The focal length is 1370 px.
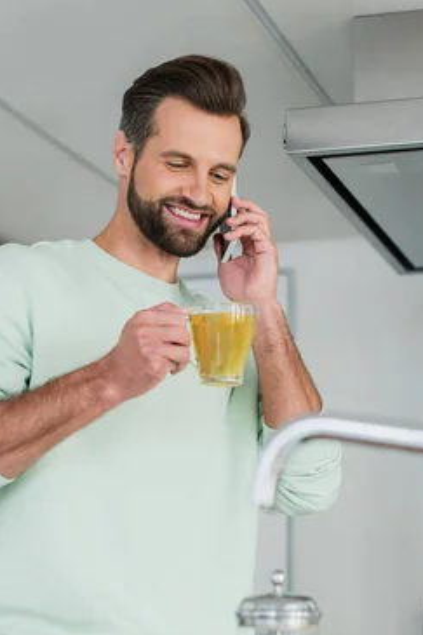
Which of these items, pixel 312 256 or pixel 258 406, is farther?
pixel 312 256

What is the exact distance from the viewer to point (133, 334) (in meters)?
1.55

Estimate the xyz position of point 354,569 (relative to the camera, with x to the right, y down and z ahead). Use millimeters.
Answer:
(404, 714, 3901)

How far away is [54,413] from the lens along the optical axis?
158 centimetres

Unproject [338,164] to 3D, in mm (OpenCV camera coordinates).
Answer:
(214, -257, 2306)

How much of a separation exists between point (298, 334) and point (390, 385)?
32cm

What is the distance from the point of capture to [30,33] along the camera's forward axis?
8.59 ft

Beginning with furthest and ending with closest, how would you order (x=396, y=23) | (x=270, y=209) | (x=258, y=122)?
(x=270, y=209) → (x=258, y=122) → (x=396, y=23)

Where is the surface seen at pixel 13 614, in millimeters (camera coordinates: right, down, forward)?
(-234, 350, 1622)

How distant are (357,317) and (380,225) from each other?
1.23 metres

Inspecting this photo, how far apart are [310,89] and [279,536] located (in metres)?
1.57

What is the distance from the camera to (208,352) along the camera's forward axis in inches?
62.8

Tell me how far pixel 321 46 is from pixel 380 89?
0.76 feet

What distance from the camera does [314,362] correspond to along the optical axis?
405 cm

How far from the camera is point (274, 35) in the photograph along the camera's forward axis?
103 inches

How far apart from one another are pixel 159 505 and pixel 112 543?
0.08 m

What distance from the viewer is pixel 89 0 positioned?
2448mm

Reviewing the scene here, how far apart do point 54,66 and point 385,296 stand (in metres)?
1.54

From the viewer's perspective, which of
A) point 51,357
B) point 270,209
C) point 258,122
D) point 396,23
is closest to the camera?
point 51,357

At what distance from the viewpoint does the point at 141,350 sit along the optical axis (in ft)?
5.04

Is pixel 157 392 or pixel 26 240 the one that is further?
pixel 26 240

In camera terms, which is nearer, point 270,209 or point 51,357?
point 51,357

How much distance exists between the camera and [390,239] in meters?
2.95
